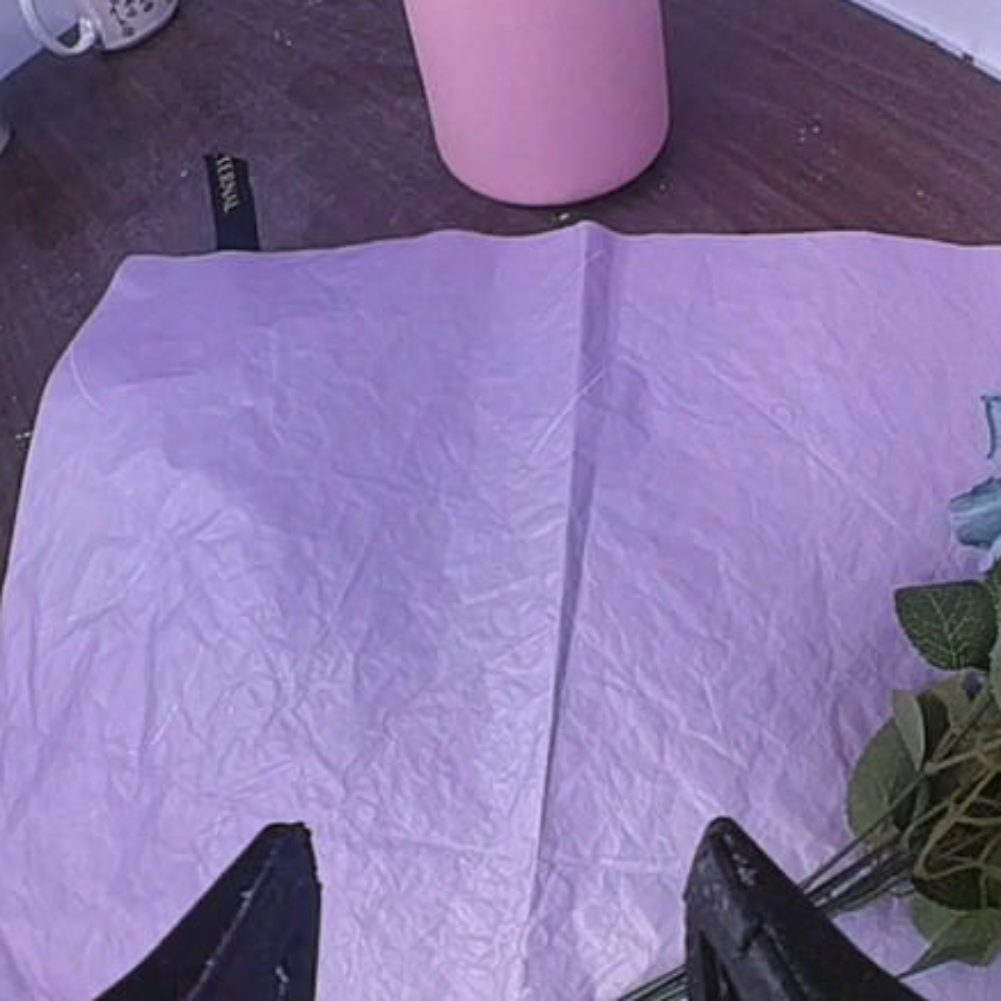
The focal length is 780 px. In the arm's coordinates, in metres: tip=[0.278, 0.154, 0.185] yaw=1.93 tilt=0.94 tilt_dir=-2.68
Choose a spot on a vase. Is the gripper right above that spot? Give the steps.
Vase: pixel (532, 10)
Going straight down, the gripper lands at: (573, 852)
Error right in the picture ≈ 0.011 m, after correcting for the viewing angle (in raw pixels, the point is left of the landing spot)
Error up in the picture ≈ 0.283 m
Picture right, in the arm's axes = (cos(yaw), sin(yaw)) = (cos(1.93), sin(1.93)) = (-0.352, 0.936)
Picture up, in the arm's axes = (-sin(yaw), cos(yaw)) = (-0.936, -0.352)
Move = error right * picture right + error up * picture up = 0.011 * (-0.352, 0.936) + 0.283 * (-0.936, -0.352) = (-0.269, -0.089) m
Target = tip + move = (0.278, 0.154) + (-0.269, -0.089) = (0.009, 0.065) m
Length of the move = sqrt((-0.269)^2 + (-0.089)^2) = 0.283 m
Lined up (within 0.02 m)? 0.283 >= 0.02, so no
